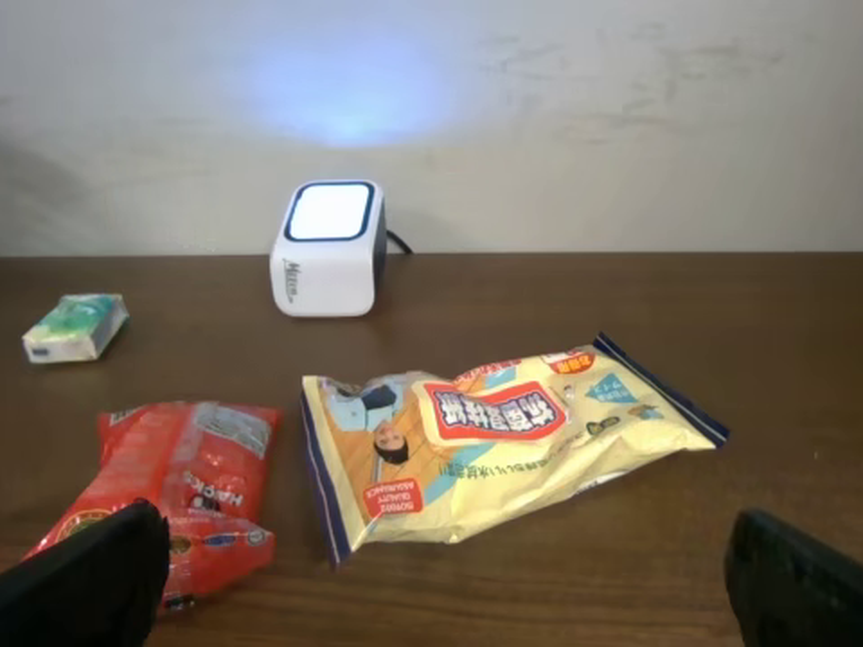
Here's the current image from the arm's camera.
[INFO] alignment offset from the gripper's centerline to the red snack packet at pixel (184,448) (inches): left by 5.4 / down by 4.6
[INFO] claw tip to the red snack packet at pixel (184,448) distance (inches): 10.0
